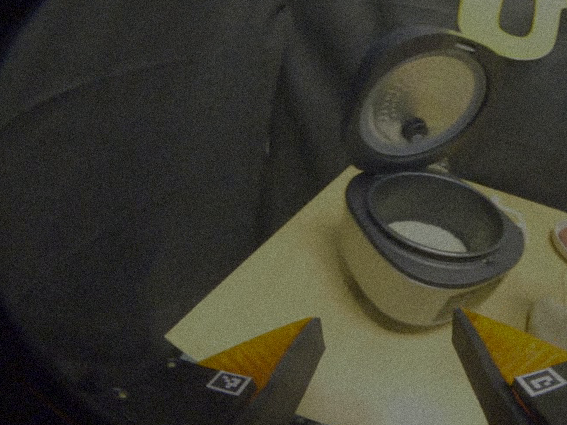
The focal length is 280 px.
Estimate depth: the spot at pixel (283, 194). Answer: About 122.3 cm.
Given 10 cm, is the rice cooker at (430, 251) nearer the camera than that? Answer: No.
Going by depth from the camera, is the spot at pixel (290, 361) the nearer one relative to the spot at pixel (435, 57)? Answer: Yes.
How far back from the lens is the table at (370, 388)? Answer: About 30.0 cm.
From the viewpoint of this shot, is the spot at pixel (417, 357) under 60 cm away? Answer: Yes.
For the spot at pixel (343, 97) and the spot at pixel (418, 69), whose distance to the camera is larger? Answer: The spot at pixel (343, 97).
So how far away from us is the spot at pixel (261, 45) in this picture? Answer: About 76.5 cm.
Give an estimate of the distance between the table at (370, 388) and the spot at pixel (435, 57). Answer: About 51.8 cm.
